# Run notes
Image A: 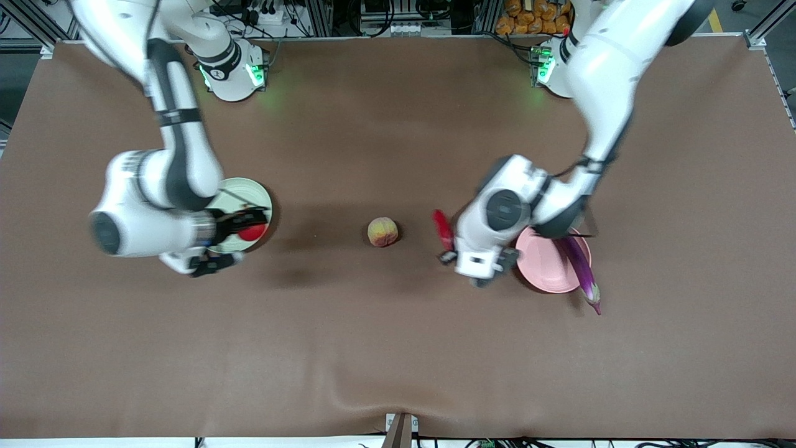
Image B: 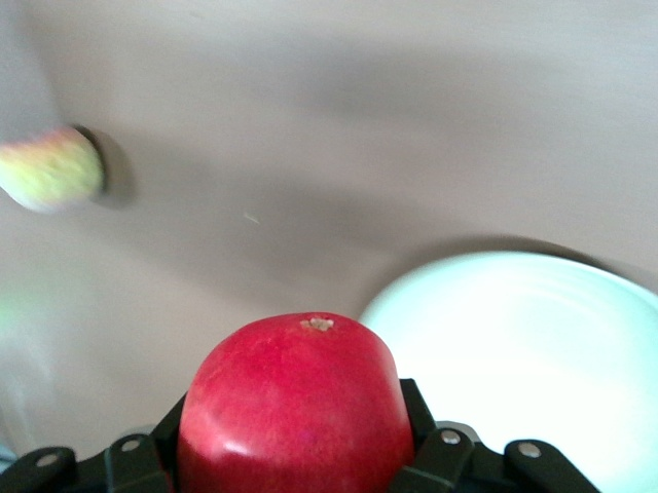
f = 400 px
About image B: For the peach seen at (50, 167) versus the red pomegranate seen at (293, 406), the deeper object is the peach.
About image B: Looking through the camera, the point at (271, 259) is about 33.9 cm away.
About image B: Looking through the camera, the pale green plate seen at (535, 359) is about 27.7 cm away.
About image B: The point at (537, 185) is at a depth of 23.8 cm.
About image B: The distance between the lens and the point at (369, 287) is 31.2 cm.
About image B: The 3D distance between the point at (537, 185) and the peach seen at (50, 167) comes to 36.2 cm.
